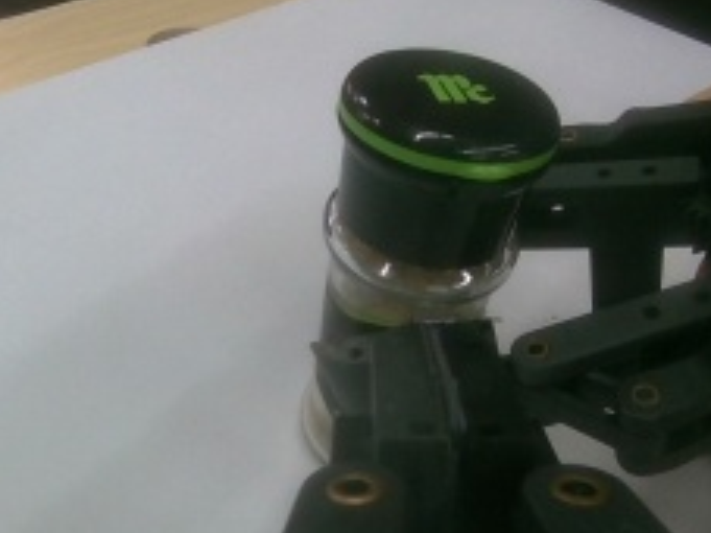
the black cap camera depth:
11.5 centimetres
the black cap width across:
3.6 centimetres
